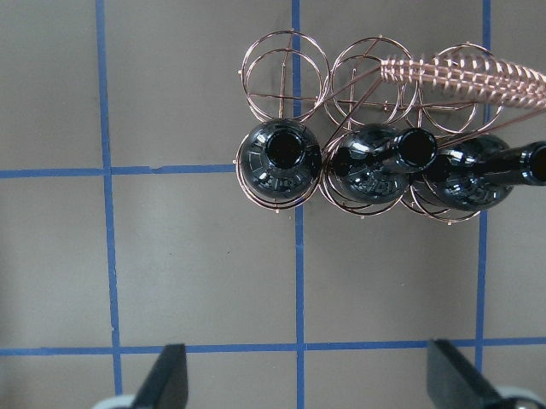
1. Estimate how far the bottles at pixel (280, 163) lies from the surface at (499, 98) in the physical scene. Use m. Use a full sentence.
The direct distance between the surface at (499, 98) and the bottles at pixel (280, 163) works out to 0.123 meters.
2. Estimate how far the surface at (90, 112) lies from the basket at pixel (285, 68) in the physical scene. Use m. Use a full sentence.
The direct distance between the basket at pixel (285, 68) and the surface at (90, 112) works out to 0.249 meters.
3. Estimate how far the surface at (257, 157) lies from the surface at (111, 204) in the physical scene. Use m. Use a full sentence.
The direct distance between the surface at (111, 204) and the surface at (257, 157) works out to 0.269 meters.
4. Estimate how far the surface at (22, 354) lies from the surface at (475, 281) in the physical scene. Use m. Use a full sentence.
The direct distance between the surface at (475, 281) and the surface at (22, 354) works out to 0.607 meters.
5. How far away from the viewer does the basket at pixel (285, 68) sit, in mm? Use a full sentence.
Looking through the camera, the basket at pixel (285, 68) is about 489 millimeters away.
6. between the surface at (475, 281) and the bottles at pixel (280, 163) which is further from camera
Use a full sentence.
In terms of distance to the camera, between the surface at (475, 281) and the bottles at pixel (280, 163) the larger belongs to the surface at (475, 281).
